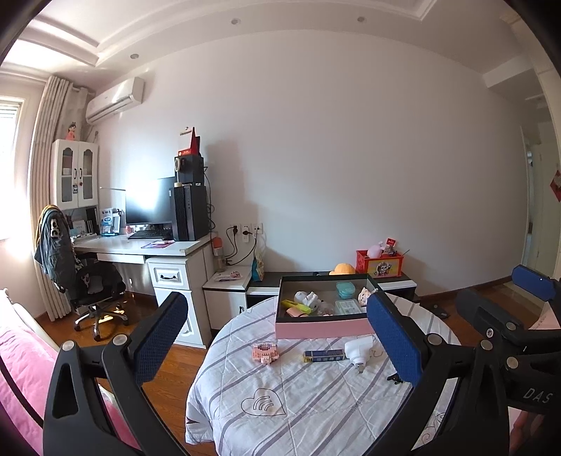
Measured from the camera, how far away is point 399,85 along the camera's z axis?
1388mm

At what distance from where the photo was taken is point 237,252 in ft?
5.528

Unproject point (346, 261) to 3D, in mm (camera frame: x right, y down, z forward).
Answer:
(571, 245, 1650)

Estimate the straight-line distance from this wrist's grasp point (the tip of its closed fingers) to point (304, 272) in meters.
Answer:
1.596

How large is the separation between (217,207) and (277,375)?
1.487m

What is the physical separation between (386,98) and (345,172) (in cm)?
82.6

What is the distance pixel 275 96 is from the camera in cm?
151.0

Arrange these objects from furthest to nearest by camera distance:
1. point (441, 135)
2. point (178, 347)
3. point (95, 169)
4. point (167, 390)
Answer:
point (95, 169), point (441, 135), point (178, 347), point (167, 390)

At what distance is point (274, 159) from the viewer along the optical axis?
158.5 centimetres

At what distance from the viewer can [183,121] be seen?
1.590m

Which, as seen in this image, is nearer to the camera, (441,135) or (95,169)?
(441,135)

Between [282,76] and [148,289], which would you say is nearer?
[282,76]

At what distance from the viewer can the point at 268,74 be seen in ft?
4.857

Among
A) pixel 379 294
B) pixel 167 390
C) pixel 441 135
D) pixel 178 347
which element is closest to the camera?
pixel 379 294

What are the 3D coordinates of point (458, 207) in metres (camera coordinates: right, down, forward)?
(1.734, -0.225, 1.496)

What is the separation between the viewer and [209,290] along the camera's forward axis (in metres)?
1.357

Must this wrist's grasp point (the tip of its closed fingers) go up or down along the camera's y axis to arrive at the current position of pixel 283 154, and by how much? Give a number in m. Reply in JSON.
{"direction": "up", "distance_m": 0.619}

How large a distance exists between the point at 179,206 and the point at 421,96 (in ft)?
7.477

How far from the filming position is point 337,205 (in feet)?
5.240

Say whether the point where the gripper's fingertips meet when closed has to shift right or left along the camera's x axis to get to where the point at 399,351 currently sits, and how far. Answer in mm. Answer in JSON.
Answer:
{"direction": "right", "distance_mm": 52}

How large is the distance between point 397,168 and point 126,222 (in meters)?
2.359

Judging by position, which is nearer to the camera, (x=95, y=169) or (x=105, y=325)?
(x=105, y=325)

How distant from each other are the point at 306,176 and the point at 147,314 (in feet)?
6.179

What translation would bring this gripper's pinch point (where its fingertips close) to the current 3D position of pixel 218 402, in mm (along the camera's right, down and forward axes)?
(-91, 242, 127)

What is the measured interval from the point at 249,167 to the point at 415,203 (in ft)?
4.627

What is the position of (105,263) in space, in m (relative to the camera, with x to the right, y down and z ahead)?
(-1.403, 0.273, 1.359)

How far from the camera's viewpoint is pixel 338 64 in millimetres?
1413
